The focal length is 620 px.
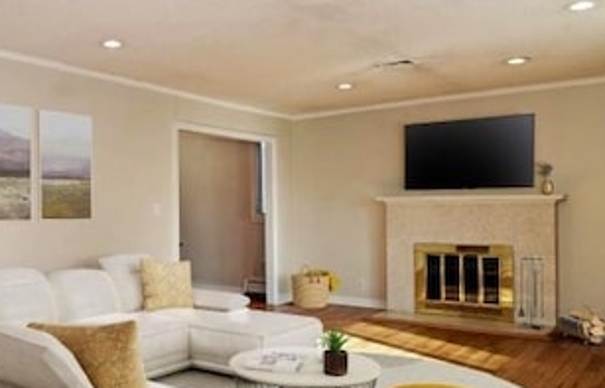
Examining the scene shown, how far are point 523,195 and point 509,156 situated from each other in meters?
0.49

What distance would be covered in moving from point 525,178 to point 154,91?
4.16m

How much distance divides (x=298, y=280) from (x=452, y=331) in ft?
6.58

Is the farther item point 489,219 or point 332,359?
point 489,219

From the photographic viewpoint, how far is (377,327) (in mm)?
6888

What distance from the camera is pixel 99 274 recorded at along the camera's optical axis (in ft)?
16.6

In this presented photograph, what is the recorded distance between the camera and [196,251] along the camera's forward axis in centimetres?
934

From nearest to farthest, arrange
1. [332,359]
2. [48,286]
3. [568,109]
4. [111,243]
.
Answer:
1. [332,359]
2. [48,286]
3. [111,243]
4. [568,109]

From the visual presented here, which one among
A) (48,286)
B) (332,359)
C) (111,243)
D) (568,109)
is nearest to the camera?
(332,359)

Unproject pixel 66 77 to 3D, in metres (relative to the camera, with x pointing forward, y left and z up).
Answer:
(5.39, 2.15, 1.06)

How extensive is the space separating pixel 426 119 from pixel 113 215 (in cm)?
402

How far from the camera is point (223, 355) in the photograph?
180 inches

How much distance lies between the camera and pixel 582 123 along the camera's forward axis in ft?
23.4

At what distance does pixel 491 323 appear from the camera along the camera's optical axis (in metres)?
7.21

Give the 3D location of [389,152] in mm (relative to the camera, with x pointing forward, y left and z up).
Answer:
(8171, -1038, 510)

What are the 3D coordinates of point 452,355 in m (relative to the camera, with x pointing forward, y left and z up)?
(5.72, -1.28, -1.43)

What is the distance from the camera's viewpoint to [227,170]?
29.8ft

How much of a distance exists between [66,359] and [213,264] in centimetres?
729

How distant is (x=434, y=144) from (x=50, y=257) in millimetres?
4681

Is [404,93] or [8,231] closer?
[8,231]

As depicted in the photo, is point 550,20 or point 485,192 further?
point 485,192

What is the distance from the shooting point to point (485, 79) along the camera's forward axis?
6902 millimetres

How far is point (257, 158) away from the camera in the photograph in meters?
8.95
